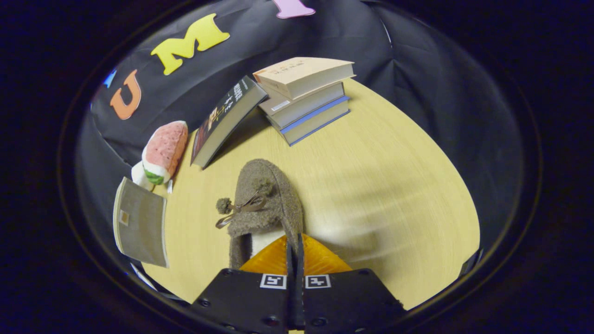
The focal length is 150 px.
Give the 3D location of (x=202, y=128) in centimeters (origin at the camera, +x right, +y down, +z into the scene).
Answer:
(-29.4, -14.1, 35.8)

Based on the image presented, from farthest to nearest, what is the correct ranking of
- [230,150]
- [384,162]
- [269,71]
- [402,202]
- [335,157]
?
[230,150] > [269,71] > [335,157] > [384,162] > [402,202]

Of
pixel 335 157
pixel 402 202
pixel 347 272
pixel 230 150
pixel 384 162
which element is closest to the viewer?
pixel 347 272

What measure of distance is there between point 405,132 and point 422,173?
108 millimetres

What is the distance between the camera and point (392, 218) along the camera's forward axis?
0.503ft

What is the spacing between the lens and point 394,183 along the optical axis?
18.2 cm

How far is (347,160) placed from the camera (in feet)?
0.754

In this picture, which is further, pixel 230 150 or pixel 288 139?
pixel 230 150

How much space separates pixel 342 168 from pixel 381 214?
9.9 centimetres

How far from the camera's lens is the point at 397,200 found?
0.165 m

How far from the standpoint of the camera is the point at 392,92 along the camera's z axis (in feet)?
1.996

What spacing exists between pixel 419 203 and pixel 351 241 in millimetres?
111

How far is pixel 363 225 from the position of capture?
0.532 ft

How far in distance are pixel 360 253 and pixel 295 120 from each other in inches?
10.41

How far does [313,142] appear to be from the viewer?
27.9 centimetres

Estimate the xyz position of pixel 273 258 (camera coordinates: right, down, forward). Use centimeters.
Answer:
(-2.1, 7.7, 9.2)

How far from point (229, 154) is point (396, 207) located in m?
0.362

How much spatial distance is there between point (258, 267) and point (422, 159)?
0.270m

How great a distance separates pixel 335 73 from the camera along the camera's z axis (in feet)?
0.712

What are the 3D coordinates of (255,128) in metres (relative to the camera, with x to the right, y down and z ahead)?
(-0.124, -0.127, 0.375)

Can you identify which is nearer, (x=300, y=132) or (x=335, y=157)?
(x=335, y=157)

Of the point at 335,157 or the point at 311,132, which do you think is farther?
the point at 311,132

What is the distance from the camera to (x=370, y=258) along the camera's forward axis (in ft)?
0.430
